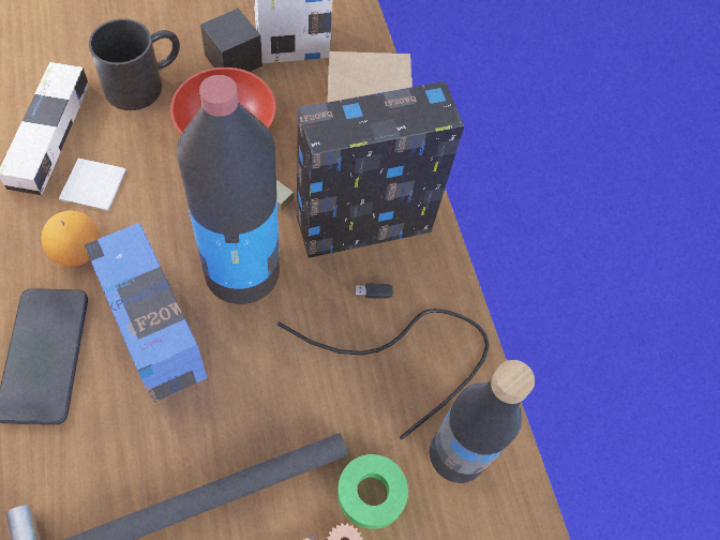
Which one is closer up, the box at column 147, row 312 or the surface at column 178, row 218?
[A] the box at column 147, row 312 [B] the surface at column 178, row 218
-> A
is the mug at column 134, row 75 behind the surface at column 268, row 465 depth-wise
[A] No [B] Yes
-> B
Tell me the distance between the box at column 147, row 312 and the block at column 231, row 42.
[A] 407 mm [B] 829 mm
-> A
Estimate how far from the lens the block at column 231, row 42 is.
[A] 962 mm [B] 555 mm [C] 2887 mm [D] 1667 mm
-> A
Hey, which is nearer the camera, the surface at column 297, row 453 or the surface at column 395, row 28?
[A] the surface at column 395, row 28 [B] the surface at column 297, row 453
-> B
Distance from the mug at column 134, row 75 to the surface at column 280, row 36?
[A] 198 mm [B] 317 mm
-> A
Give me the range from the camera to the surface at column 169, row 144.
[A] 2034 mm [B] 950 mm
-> B
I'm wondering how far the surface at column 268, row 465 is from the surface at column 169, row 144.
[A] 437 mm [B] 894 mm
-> A
